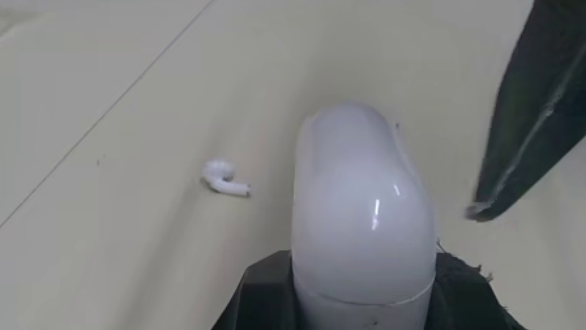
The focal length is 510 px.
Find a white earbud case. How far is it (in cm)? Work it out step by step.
Pixel: (359, 222)
Edge pixels: (293, 260), (435, 260)
Size in pixels = 435 - 293 = 142 px
True size: about 2.0 cm
Depth = focal length * true size / size in pixels = 510 * 2.0 / 142 = 7.2 cm
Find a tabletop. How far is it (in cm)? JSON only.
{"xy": [88, 300], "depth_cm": 22.5}
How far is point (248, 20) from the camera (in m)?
0.449
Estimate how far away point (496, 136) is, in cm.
8.1
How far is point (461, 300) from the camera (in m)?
0.069
